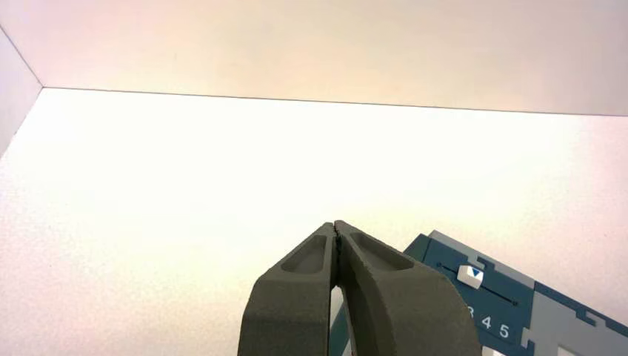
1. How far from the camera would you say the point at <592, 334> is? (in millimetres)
272mm
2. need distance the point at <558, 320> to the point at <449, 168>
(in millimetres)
236mm
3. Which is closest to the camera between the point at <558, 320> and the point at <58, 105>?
The point at <558, 320>
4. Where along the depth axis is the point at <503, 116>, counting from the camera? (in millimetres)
541mm
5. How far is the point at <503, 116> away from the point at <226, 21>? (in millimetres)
462mm
